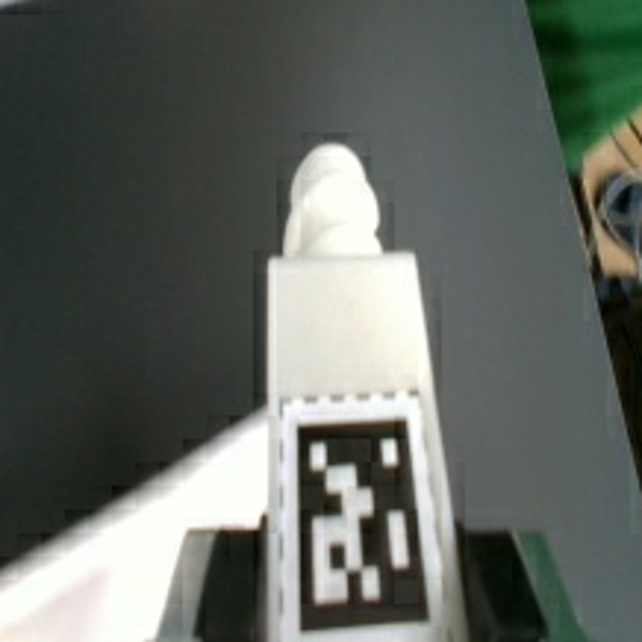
Work out how far the point at (x=30, y=101) is from the camera's viewpoint. Answer in cm.
=> 20.5 cm
The point at (x=366, y=116) closer than the point at (x=75, y=561)? (yes/no)
=> no
Next: the point at (x=13, y=228) or the point at (x=366, y=145), which is closer to the camera?
=> the point at (x=13, y=228)
How far into the scene is the point at (x=201, y=295), counting from the camera (cm)?
=> 21.3 cm
what is distance of the point at (x=39, y=487) to the camera
Answer in cm.
=> 18.9 cm
Not the pixel distance, the real one: how far is the point at (x=201, y=295) from the point at (x=30, y=101) (cm)?
=> 8.6 cm
